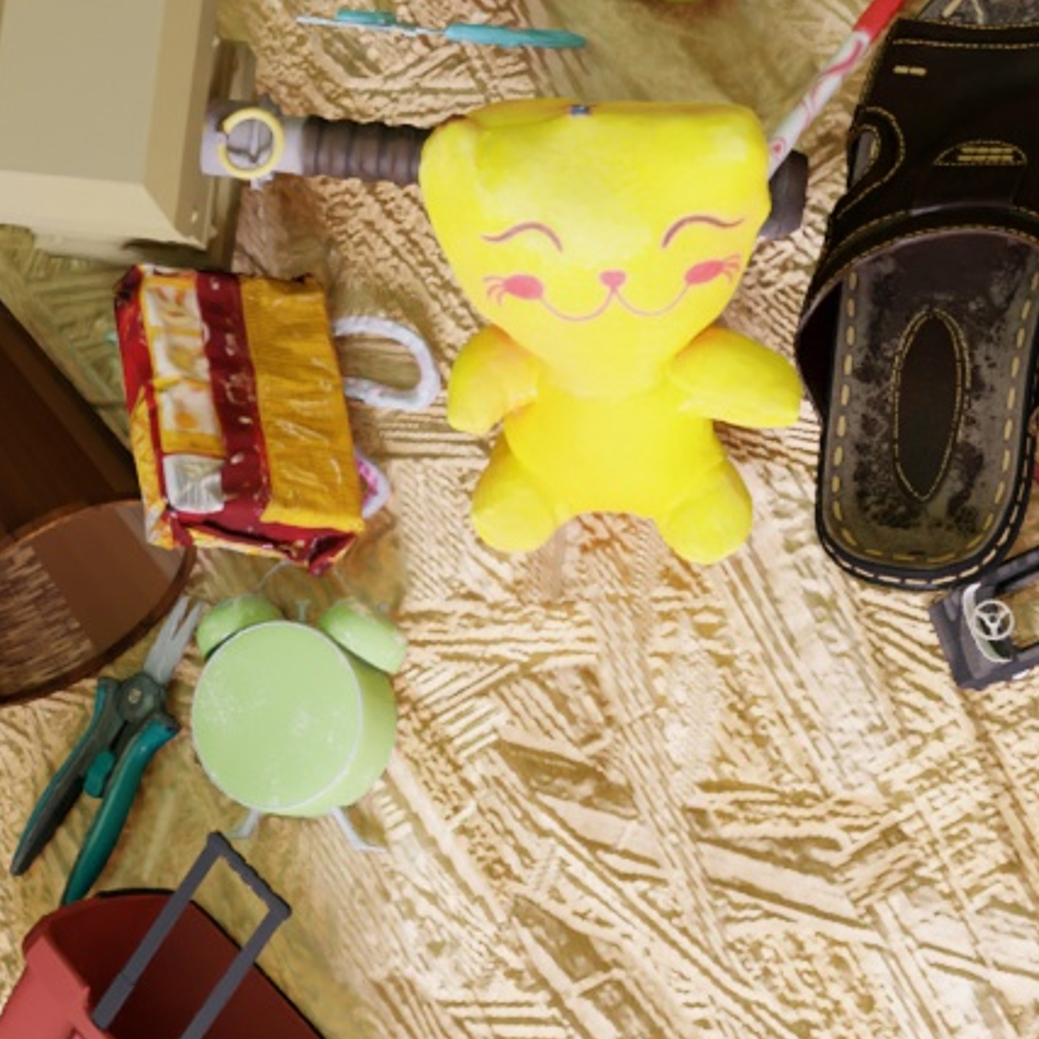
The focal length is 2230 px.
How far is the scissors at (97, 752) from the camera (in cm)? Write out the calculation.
Edge pixels: (197, 627), (63, 889)
Real size across the line of sight ~ 13.0 cm
Apparent size = sqrt((197 - 63)**2 + (889 - 627)**2) = 294 px
Depth = focal length * real size / apparent size = 2230 * 13.0 / 294 = 98.6 cm
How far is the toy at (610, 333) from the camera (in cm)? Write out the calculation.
Edge pixels: (695, 102), (695, 564)
Real size across the line of sight ~ 17.6 cm
Apparent size = 564 - 102 = 462 px
Depth = focal length * real size / apparent size = 2230 * 17.6 / 462 = 85.0 cm
